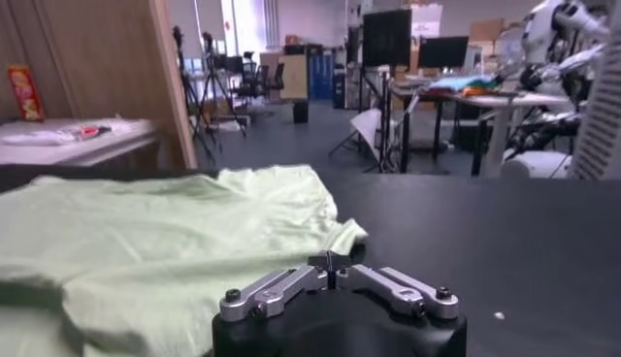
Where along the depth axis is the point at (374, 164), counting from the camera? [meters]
The z-distance from the camera to the point at (374, 164) is 3.148 m.
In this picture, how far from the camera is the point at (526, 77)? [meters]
From the lens, the point at (526, 77) is about 2.156 m away.
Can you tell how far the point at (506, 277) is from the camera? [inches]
From the lens, the point at (506, 277) is about 11.4 in away.
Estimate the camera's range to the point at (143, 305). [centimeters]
The distance between the lens and the point at (143, 305) is 25.4 cm.
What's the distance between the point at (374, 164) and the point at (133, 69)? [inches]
Between the point at (374, 164) and the point at (133, 69), the distance is 89.2 in.
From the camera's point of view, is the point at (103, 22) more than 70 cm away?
yep
